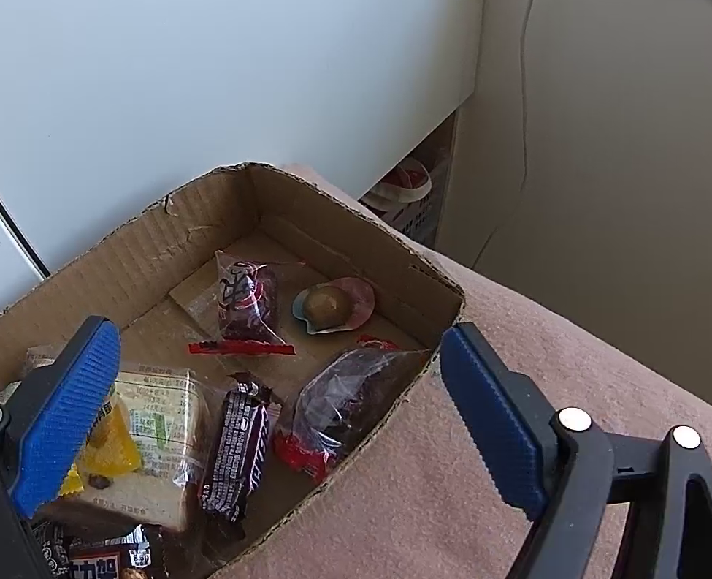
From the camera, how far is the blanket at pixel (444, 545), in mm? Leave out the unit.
193
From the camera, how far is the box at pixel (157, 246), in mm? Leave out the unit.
249
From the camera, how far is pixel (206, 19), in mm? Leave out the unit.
224
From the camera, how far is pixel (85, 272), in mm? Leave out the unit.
217
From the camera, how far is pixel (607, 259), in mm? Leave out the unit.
633
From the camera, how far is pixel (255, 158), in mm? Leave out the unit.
332
